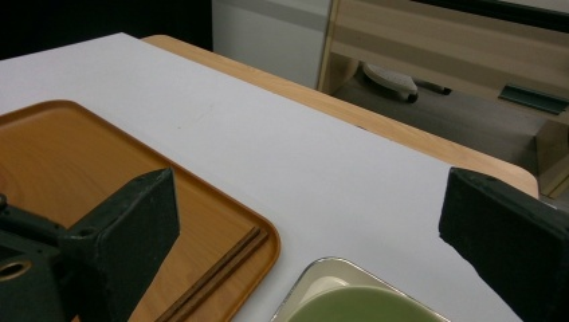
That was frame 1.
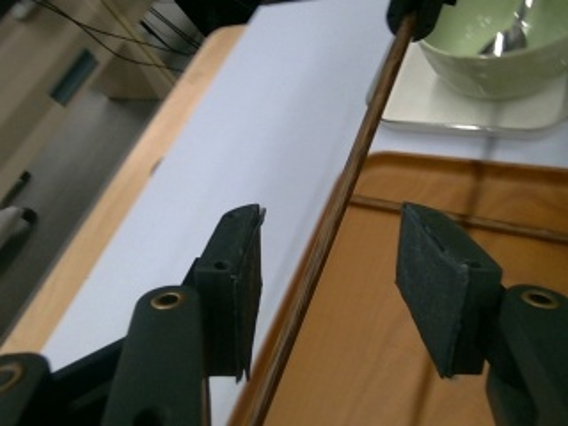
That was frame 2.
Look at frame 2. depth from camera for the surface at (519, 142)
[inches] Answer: approximately 10.2 inches
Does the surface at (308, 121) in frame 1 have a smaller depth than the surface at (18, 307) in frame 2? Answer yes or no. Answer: yes
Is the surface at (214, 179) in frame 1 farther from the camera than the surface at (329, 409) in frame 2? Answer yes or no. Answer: yes
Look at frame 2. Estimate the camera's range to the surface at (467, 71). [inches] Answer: approximately 9.7 inches
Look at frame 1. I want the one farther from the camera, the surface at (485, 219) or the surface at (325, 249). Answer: the surface at (325, 249)
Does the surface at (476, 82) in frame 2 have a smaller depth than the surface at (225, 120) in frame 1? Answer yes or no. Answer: yes
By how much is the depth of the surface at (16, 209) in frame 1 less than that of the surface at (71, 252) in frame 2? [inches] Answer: 10.5 inches
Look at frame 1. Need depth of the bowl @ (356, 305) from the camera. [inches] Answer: approximately 6.8 inches
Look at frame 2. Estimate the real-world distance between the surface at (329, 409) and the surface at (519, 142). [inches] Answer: approximately 8.5 inches
